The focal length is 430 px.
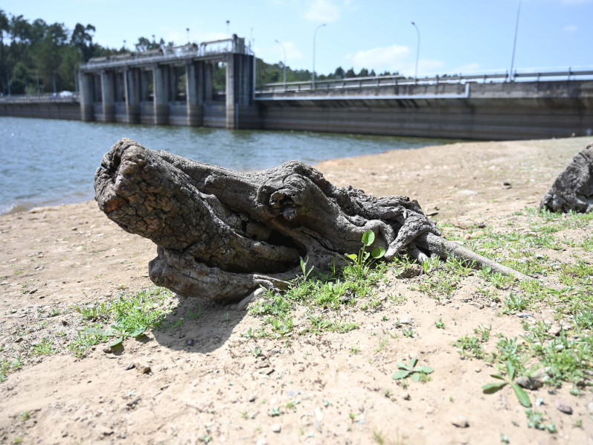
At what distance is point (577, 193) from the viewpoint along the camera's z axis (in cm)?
666

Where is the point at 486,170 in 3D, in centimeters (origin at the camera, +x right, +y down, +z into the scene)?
(575, -156, 1288)

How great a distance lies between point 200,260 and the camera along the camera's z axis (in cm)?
417

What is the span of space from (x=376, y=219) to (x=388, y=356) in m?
2.26

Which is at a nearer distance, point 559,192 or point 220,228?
point 220,228

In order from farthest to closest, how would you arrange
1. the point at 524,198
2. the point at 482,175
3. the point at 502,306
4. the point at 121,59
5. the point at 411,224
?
1. the point at 121,59
2. the point at 482,175
3. the point at 524,198
4. the point at 411,224
5. the point at 502,306

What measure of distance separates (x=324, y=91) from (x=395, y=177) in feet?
109

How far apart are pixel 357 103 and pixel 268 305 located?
4048 centimetres

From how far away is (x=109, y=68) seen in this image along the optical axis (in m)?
63.5

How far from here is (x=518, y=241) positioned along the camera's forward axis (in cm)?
543

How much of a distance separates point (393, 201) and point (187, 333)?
9.43 feet

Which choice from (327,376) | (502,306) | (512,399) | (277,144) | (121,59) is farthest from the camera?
(121,59)

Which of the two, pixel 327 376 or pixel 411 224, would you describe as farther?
pixel 411 224

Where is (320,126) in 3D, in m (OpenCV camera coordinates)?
(2.61, -10.46, 46.74)

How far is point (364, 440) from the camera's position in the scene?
2.46 m

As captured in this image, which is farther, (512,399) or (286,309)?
(286,309)

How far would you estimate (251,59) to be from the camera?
49.5 m

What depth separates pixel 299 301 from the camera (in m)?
4.16

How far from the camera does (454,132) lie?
36.9 metres

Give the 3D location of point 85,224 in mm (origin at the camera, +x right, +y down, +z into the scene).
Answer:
(-4550, 39, 9262)

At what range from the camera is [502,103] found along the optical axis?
3268 cm

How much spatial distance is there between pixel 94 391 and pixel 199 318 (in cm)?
120

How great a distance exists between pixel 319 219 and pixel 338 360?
181cm
